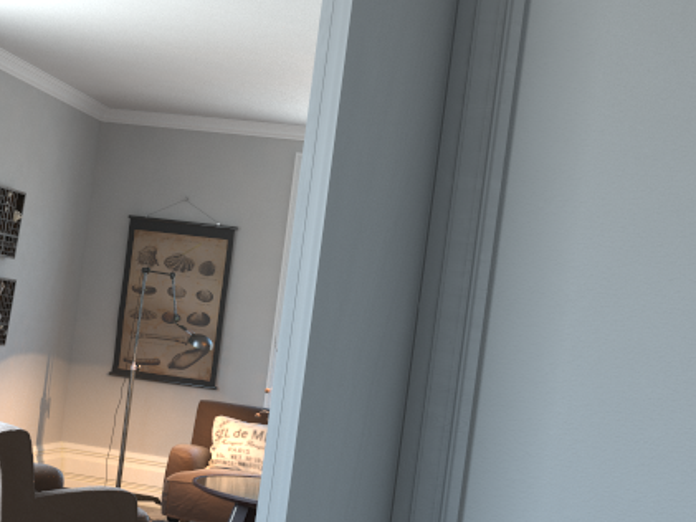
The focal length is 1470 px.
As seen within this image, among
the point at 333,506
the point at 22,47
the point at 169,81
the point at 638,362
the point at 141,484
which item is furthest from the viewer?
the point at 141,484

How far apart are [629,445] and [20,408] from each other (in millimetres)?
7273

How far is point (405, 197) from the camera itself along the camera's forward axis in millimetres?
2482

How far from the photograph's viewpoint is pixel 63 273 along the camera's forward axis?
9.92m

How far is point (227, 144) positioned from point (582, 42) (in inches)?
301

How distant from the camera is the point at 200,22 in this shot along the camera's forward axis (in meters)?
6.91

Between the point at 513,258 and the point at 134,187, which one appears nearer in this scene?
the point at 513,258

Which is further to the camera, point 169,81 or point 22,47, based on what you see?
point 169,81

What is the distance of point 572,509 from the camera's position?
2.63 meters

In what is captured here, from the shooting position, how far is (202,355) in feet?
33.1

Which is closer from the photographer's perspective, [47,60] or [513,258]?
[513,258]

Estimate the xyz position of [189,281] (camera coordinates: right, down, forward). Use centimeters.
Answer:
(-110, 14, 1013)

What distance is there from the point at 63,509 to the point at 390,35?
4.48 meters

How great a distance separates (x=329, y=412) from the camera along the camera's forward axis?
2.14 meters

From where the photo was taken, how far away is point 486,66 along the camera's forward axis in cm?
268

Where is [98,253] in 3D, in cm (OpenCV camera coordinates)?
(-177, -6, 1029)

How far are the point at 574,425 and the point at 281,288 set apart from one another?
745 centimetres

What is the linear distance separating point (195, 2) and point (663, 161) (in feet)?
13.6

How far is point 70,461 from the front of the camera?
401 inches

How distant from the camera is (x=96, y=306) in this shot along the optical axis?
33.7 ft

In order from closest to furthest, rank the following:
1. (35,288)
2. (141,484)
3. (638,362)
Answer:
(638,362) → (35,288) → (141,484)

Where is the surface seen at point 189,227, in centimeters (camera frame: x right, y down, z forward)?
(-110, -24, 1016)

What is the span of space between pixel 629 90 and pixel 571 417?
585mm
